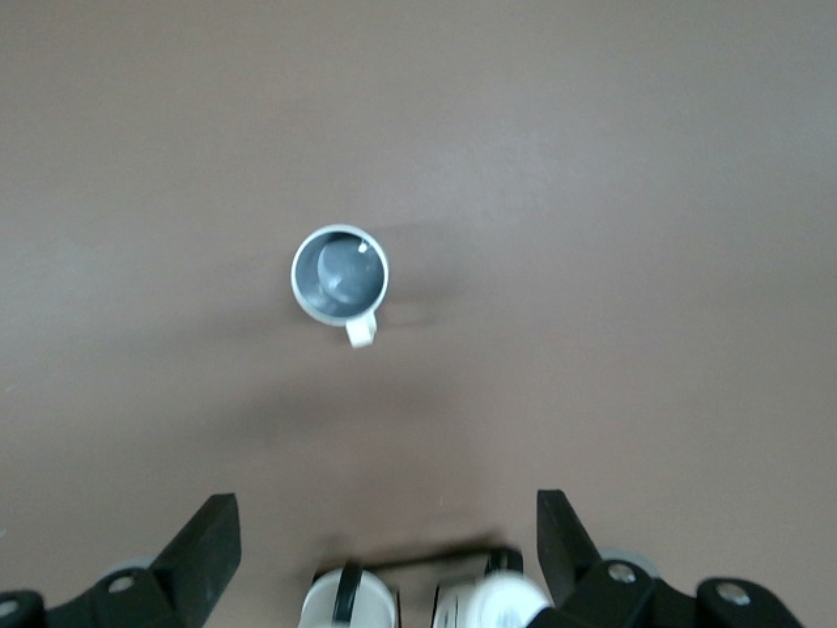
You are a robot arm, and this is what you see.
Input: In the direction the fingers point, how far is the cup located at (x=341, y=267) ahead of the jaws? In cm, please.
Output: About 36.9 centimeters, forward only.
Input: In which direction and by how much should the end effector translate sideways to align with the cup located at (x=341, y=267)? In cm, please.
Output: Something like 6.8 centimeters left.
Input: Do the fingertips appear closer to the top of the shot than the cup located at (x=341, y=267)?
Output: No.
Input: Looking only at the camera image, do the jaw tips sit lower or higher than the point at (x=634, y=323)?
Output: In the camera image, the jaw tips appear lower than the point at (x=634, y=323).
